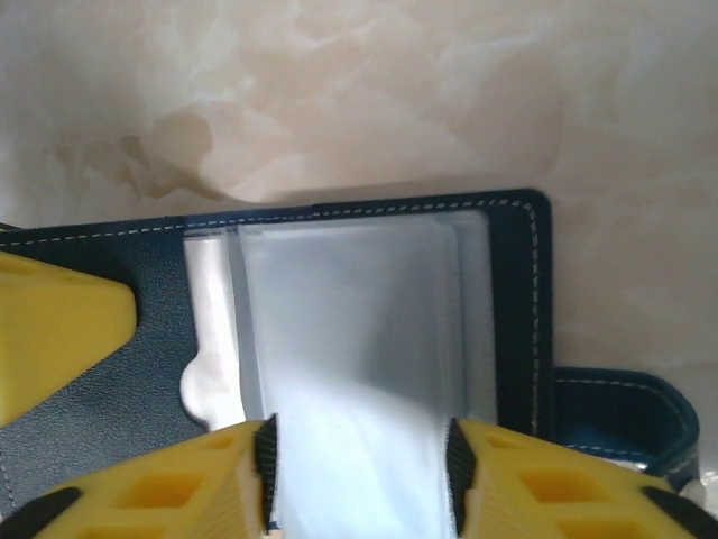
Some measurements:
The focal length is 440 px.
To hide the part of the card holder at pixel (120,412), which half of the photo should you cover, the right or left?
left
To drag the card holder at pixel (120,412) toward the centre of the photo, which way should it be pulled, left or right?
right
